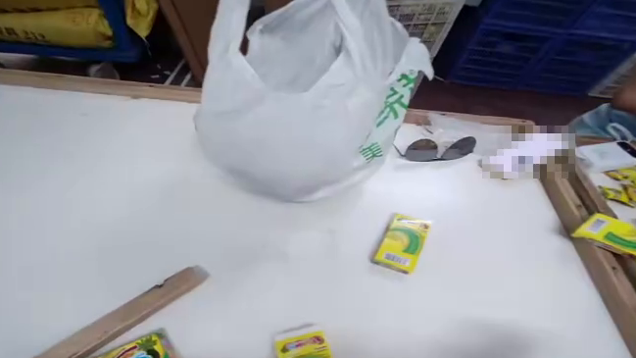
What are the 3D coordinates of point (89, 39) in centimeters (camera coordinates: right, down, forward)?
(-96.8, -75.1, 147.8)

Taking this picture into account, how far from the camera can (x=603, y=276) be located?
16.61 inches

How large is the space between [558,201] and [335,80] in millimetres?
496

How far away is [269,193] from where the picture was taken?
0.453m

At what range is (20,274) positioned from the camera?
1.762ft

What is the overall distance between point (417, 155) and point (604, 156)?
0.365 meters

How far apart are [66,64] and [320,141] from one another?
1789mm

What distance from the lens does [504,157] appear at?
2.013 ft

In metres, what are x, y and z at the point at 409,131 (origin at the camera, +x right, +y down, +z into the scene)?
(0.178, -0.115, 0.663)

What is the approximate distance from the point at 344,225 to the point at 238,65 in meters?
0.285

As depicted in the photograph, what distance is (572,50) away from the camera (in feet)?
6.818

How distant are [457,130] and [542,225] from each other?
26.4cm

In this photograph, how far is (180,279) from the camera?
0.331 metres

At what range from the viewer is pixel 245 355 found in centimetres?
29.2

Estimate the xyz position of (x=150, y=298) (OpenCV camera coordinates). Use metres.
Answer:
(-0.190, 0.175, 0.306)

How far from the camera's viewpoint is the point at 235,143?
1.296 feet

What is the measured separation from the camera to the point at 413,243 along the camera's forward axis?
420mm
